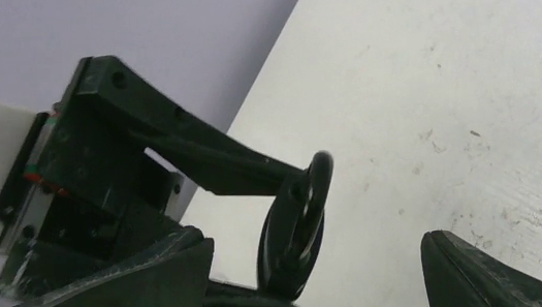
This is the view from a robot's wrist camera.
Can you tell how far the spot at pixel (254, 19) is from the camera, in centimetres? 75.2
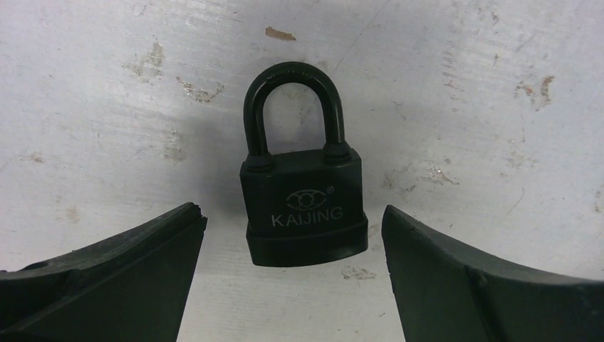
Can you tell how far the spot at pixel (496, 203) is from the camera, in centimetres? 17.3
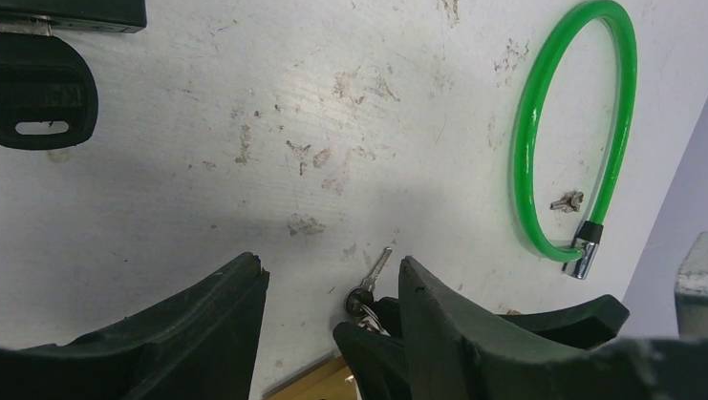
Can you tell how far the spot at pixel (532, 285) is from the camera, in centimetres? 39.0
